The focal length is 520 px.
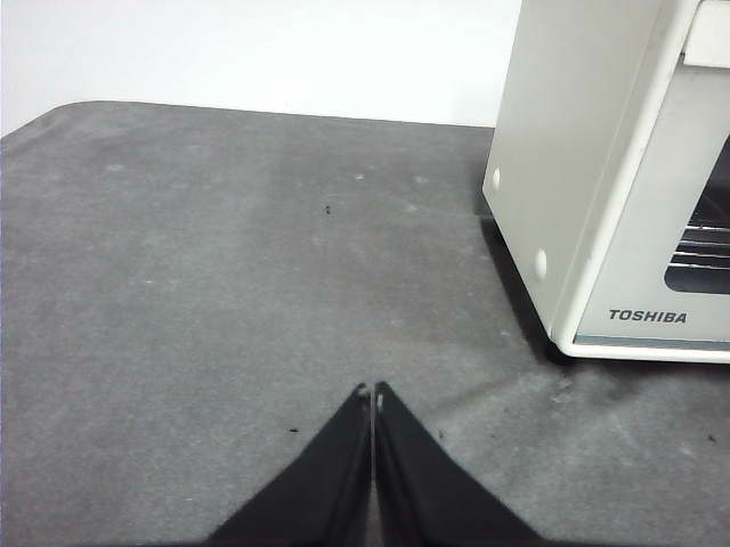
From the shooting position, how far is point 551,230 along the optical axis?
0.288m

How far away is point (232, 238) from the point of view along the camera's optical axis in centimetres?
40.4

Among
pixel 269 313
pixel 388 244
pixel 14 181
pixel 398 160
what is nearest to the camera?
pixel 269 313

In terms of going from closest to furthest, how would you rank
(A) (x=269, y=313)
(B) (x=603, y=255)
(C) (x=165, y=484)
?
(C) (x=165, y=484) < (B) (x=603, y=255) < (A) (x=269, y=313)

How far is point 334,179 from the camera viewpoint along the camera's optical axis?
0.518m

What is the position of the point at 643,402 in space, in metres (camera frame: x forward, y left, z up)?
(0.287, -0.149, -0.071)

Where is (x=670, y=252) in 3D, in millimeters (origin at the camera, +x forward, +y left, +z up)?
(245, -139, 10)

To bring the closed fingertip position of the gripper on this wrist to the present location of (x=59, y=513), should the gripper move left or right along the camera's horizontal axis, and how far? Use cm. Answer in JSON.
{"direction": "left", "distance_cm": 12.8}

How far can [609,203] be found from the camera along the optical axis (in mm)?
230

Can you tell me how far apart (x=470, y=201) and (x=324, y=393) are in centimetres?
28.6

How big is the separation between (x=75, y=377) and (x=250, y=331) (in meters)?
0.093

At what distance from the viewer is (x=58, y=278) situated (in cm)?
34.4

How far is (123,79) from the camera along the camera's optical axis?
2.182 feet

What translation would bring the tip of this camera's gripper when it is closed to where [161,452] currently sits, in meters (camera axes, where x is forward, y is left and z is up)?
(0.114, 0.098, -0.052)

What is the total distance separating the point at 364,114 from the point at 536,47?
396mm

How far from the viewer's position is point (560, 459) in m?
0.251

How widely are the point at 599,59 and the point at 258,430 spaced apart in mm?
236

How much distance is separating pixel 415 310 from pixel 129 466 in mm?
187

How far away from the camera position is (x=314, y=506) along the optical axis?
7.3 cm

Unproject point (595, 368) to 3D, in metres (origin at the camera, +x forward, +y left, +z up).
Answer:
(0.307, -0.131, -0.056)

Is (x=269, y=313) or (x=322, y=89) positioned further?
(x=322, y=89)

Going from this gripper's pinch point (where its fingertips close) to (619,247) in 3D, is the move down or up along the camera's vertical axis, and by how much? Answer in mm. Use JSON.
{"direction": "up", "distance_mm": 42}

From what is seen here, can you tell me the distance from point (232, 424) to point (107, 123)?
488 millimetres

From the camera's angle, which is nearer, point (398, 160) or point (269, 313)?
point (269, 313)

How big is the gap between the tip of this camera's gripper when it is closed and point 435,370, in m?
0.178

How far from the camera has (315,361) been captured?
0.295 metres

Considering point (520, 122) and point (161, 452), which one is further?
point (520, 122)
